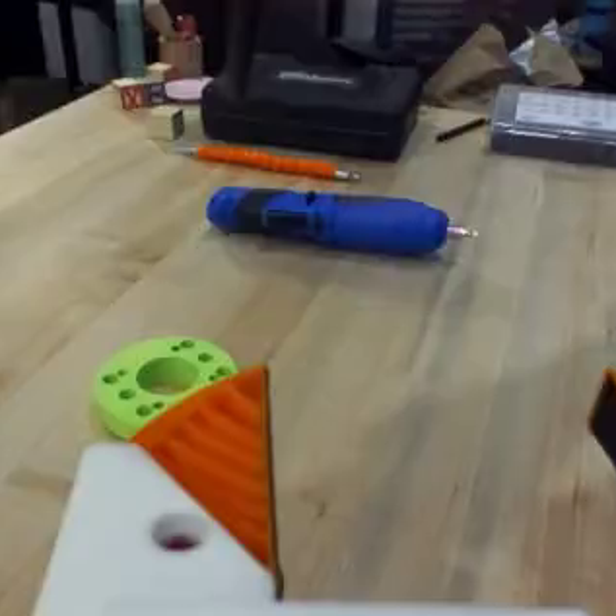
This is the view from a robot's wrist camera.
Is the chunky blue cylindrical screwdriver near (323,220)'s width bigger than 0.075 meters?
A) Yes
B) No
B)
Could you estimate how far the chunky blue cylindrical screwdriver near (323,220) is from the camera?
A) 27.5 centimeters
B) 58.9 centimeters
B)
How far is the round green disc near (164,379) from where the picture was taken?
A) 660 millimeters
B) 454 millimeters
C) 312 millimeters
B)
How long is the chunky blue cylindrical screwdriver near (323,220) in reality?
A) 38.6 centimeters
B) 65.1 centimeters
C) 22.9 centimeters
C)
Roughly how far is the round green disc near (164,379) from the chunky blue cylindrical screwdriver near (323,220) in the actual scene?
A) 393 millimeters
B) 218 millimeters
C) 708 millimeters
B)
